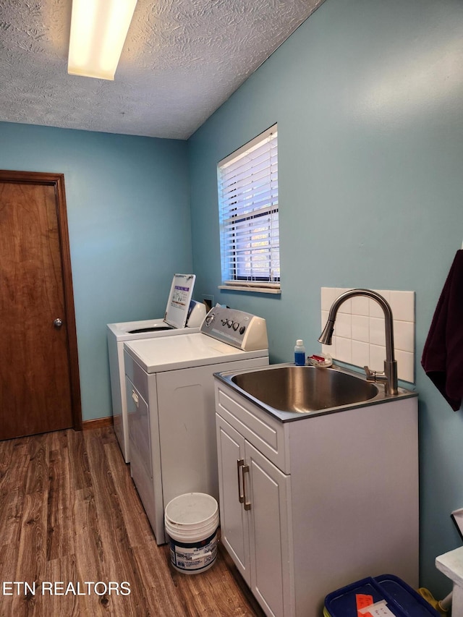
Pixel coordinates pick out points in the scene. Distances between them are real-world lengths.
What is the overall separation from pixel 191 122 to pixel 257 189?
1.12m

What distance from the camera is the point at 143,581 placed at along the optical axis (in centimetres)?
172

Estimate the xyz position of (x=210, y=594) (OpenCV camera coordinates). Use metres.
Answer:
(-0.09, 1.20, 1.65)

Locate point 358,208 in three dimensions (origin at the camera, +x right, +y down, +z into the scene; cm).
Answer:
(52, -41, 161)

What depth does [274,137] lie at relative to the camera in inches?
85.7

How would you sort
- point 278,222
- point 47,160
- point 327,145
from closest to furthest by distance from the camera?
point 327,145
point 278,222
point 47,160

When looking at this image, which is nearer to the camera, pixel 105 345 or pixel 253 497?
pixel 253 497

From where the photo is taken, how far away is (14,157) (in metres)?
3.04

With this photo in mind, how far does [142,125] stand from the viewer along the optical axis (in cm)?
314

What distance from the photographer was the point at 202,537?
68.5 inches

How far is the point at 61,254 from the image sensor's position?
3266 mm

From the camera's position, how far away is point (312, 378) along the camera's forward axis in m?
1.80

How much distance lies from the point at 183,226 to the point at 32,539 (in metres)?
2.58

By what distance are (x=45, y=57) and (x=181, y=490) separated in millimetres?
2363

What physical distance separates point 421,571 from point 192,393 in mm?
1174

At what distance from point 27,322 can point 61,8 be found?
7.50 feet

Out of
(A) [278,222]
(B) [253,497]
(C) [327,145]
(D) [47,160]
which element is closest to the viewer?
(B) [253,497]

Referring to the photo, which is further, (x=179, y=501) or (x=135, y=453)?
(x=135, y=453)

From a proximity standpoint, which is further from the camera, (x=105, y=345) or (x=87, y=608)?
(x=105, y=345)

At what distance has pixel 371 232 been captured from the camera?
5.09 ft

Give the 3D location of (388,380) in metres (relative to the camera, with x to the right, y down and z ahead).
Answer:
(0.56, 0.25, 1.39)

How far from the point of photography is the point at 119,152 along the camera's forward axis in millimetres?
3344

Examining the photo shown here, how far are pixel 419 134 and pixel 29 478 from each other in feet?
9.59
